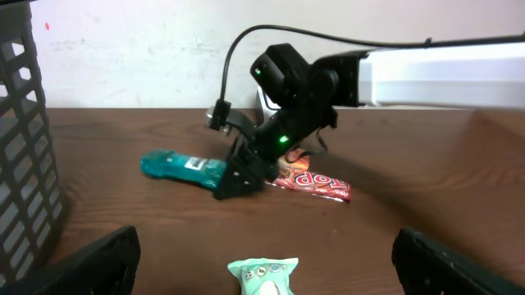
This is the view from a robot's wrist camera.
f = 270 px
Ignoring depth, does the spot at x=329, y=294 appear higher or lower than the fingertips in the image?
In the image, the spot at x=329, y=294 appears lower than the fingertips.

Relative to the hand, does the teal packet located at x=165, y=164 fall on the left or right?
Hmm, left.

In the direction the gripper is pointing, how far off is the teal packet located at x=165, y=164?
That'd be 29.6cm.

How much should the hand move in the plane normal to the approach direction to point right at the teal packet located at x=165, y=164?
You'd move 15.7cm to the left and 13.7cm down.

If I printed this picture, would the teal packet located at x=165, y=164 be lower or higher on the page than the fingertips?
In the picture, the teal packet located at x=165, y=164 appears higher than the fingertips.

